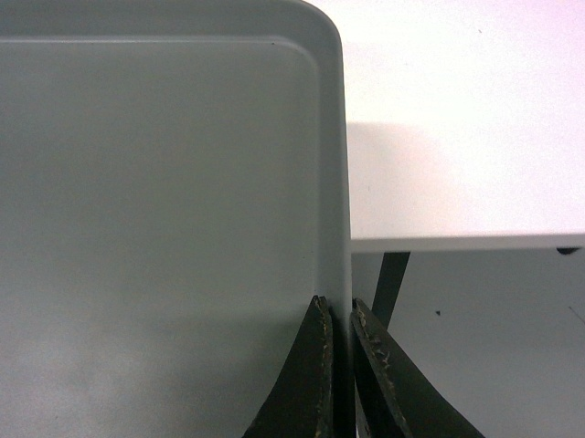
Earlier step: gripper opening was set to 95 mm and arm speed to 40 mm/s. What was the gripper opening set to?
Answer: The gripper opening was set to 95 mm.
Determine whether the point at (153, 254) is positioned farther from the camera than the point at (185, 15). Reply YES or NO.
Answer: NO
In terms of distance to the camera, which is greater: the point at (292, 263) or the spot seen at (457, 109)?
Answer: That's the spot seen at (457, 109).
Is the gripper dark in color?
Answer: Yes, the gripper is dark, nearly black.
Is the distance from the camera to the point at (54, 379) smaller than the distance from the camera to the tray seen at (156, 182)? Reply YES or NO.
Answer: YES
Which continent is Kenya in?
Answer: Kenya is in Africa.
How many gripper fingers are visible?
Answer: Two fingers.
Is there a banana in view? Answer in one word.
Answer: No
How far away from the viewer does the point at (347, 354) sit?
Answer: I'd estimate 0.086 metres.
